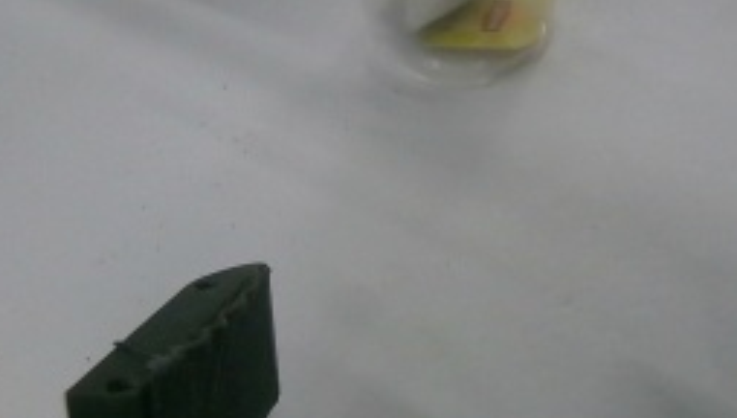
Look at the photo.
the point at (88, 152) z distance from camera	16.4 centimetres
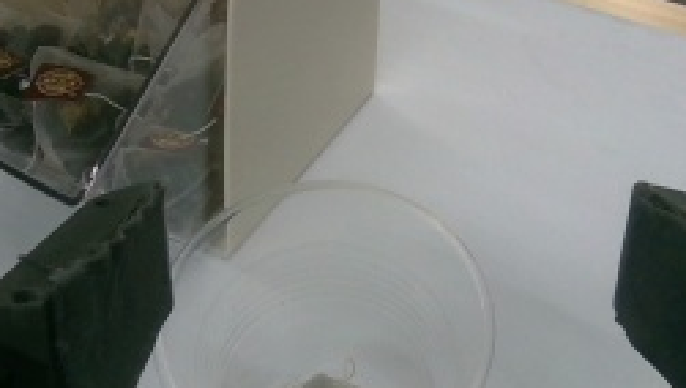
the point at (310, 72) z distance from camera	24.0 centimetres
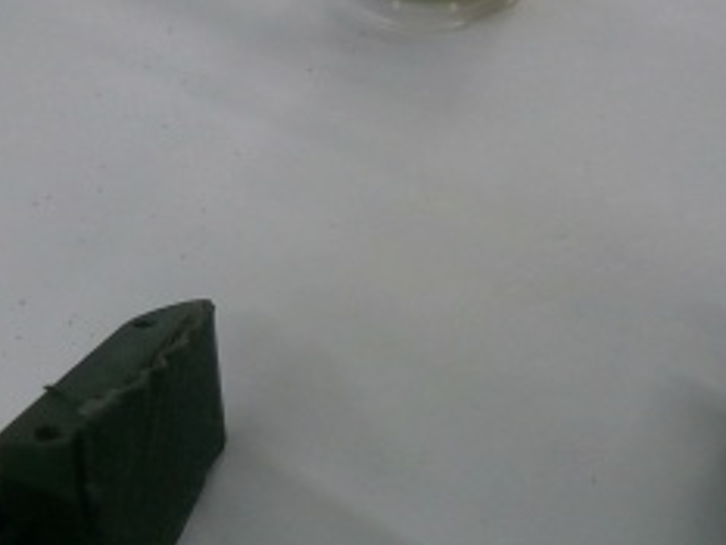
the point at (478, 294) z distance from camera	11.6 centimetres
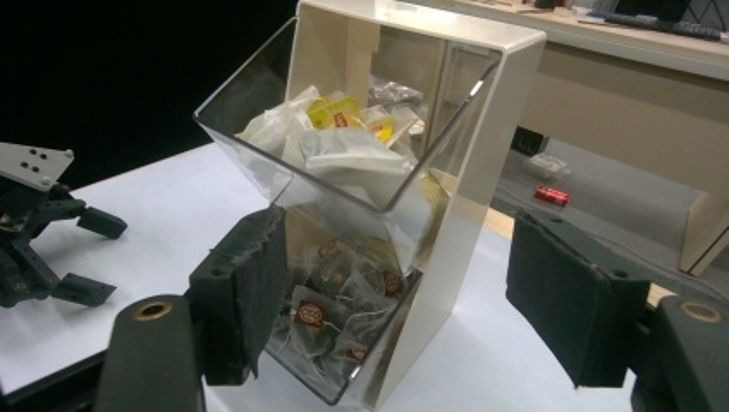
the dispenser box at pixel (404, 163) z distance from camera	15.6 centimetres
